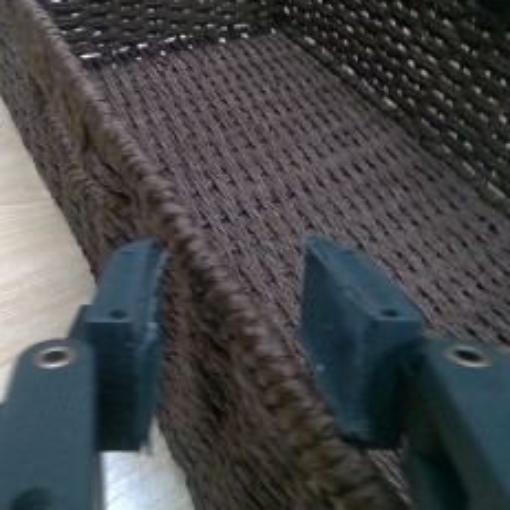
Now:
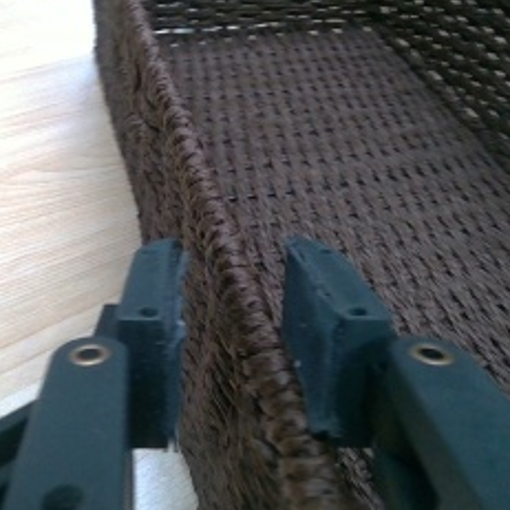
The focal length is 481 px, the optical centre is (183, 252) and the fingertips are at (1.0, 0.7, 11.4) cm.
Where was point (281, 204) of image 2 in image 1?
[236, 227]
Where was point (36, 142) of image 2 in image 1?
out of view
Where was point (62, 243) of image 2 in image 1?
out of view
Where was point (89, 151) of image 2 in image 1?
[28, 184]
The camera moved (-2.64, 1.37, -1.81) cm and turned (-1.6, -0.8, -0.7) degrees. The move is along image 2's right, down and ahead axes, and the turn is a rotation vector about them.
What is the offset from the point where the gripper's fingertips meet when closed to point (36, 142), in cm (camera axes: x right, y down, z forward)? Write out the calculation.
In image 1: out of view, so can't triangulate
Depth ≈ 30.5 cm
Right of the camera = (x - centre x) · depth / focal length = (36 - 183) · 30.5 / 481 = -9.3 cm
Down from the camera = (y - centre y) · depth / focal length = (142 - 252) · 30.5 / 481 = -7.0 cm
Offset = (right, down, depth) - fingertips = (-9.3, -7.0, 30.5) - (1.0, 0.7, 11.4) = (-10.3, -7.7, 19.1) cm
Would the fingertips close on that exact spot? no
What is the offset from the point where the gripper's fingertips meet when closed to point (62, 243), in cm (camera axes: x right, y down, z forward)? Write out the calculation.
In image 1: out of view, so can't triangulate
Depth ≈ 25.3 cm
Right of the camera = (x - centre x) · depth / focal length = (62 - 183) · 25.3 / 481 = -6.4 cm
Down from the camera = (y - centre y) · depth / focal length = (243 - 252) · 25.3 / 481 = -0.5 cm
Offset = (right, down, depth) - fingertips = (-6.4, -0.5, 25.3) - (1.0, 0.7, 11.4) = (-7.4, -1.2, 13.9) cm
Would the fingertips close on that exact spot? no
